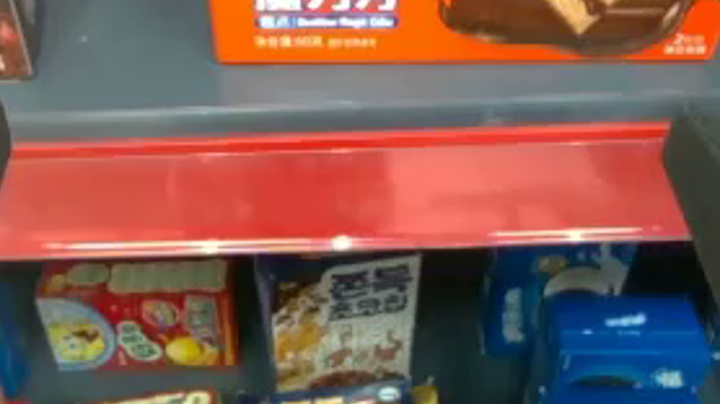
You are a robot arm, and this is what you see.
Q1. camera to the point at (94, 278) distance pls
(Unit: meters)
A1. around 0.56 meters

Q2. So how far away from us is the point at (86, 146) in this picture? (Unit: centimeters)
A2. around 27 centimeters

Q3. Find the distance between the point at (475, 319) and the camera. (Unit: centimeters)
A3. around 67 centimeters

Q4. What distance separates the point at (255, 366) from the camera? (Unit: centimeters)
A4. around 59 centimeters

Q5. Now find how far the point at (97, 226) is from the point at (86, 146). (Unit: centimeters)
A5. around 3 centimeters

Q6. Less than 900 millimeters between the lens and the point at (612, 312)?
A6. yep

